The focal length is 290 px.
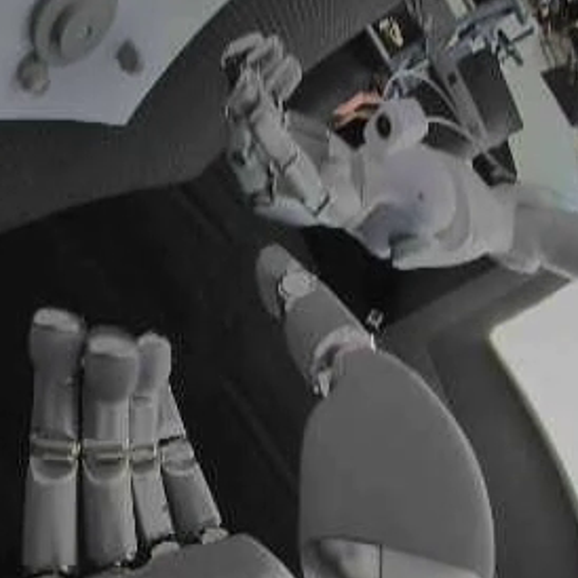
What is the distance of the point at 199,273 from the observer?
1.183 m

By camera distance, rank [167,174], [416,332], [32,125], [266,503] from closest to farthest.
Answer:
[32,125], [167,174], [266,503], [416,332]

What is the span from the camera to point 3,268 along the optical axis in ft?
1.473

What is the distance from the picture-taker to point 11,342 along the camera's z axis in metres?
0.413

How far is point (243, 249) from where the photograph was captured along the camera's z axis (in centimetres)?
167.6

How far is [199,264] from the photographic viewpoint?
3.964 ft

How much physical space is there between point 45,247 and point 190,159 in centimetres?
44.1

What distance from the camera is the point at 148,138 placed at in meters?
0.373

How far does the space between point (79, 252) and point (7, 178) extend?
60.6cm

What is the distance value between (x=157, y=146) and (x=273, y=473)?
43.47 inches

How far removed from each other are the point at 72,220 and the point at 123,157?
1.729 feet

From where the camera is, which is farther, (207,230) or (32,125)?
(207,230)

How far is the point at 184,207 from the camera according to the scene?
1.284m

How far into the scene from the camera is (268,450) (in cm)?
116.3

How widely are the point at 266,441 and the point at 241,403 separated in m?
0.201

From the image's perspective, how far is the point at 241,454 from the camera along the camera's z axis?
992 millimetres

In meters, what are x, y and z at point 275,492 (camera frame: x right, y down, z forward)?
(-0.038, 0.696, 1.091)

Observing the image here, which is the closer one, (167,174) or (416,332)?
(167,174)

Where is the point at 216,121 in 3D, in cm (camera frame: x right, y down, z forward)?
(-12.7, -26.5, 51.9)

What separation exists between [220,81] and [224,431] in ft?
2.901

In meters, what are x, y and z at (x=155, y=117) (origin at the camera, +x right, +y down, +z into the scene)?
(-0.168, -0.196, 0.342)

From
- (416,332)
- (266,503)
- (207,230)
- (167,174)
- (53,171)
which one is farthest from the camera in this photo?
(416,332)

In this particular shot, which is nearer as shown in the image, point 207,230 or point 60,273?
point 60,273
